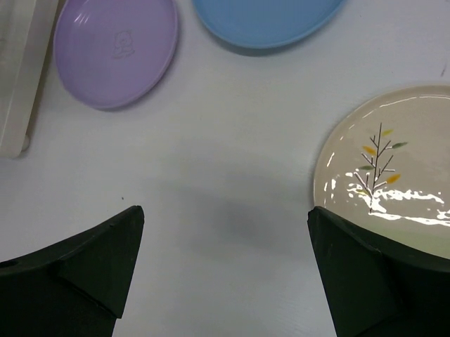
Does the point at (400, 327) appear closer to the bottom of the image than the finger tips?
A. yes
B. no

A

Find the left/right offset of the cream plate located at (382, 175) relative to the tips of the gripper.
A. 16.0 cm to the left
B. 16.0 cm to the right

B

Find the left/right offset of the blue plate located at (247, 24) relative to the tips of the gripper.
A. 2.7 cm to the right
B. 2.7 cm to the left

A

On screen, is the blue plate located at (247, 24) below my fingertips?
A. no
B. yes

A

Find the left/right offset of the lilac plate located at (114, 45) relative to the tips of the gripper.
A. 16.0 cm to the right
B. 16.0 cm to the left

B

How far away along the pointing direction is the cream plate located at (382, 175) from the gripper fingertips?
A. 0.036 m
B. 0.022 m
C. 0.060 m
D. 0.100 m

D

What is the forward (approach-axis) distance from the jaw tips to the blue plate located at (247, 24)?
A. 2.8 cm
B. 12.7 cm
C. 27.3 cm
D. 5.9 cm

C

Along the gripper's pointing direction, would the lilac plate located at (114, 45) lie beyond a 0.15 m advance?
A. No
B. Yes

B

